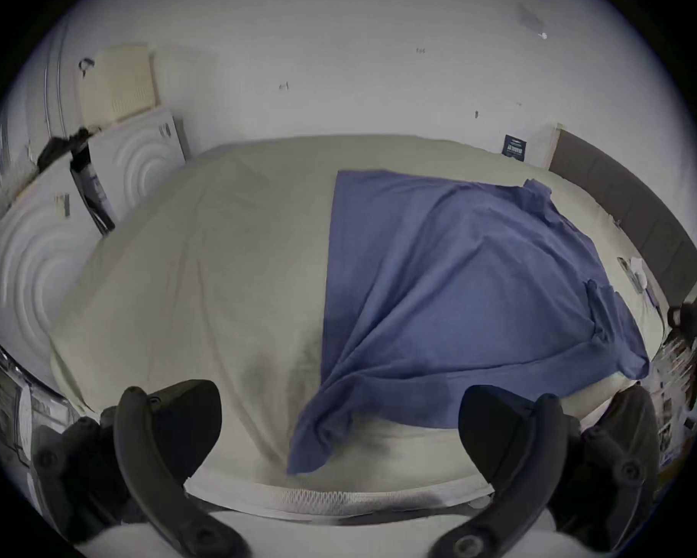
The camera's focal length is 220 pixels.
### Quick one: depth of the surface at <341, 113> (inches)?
33 in

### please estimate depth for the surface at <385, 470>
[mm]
124 mm

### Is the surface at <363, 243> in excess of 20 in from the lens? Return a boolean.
False

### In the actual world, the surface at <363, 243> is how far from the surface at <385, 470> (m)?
0.25 m

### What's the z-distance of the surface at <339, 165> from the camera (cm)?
50 cm

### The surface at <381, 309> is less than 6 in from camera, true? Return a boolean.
False

